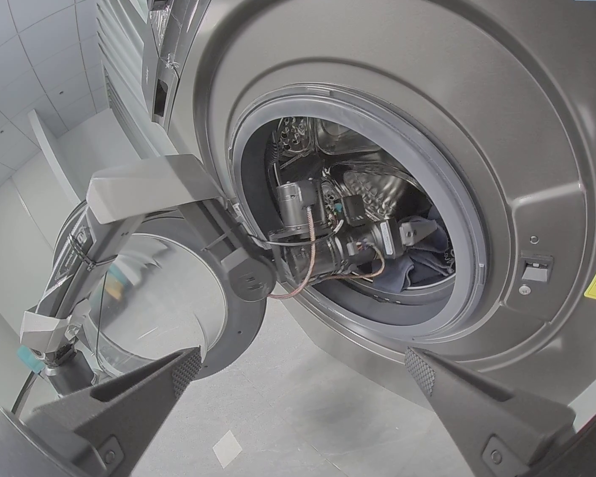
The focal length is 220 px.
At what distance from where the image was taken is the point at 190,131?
277 mm

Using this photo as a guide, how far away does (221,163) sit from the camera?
299 mm

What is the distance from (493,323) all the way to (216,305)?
0.408m

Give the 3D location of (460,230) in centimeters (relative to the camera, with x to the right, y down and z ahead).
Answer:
(9.9, -0.5, 11.5)

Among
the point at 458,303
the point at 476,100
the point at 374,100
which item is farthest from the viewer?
the point at 458,303

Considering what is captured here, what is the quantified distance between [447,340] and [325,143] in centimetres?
49.0

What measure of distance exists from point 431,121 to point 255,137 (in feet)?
0.589

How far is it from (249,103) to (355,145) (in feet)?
1.131

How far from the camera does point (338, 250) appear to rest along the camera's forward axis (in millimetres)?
262

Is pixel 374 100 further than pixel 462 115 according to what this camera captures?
Yes

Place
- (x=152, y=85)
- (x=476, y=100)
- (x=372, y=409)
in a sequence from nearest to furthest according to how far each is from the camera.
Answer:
1. (x=476, y=100)
2. (x=152, y=85)
3. (x=372, y=409)

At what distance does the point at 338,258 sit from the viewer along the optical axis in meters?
0.263

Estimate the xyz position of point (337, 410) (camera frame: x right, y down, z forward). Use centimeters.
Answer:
(10.0, 43.5, 46.2)

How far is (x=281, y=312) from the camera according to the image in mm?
871

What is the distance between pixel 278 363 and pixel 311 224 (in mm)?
607

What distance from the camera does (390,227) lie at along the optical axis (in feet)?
0.839

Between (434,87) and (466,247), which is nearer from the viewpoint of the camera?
(434,87)

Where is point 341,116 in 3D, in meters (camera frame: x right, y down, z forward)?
(0.027, -0.077, 0.126)

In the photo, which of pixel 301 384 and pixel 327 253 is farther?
pixel 301 384

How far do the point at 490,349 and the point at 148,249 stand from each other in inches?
18.85

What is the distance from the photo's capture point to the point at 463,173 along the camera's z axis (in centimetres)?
9.8

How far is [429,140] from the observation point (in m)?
0.100

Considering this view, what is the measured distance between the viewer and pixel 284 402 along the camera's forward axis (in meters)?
0.539
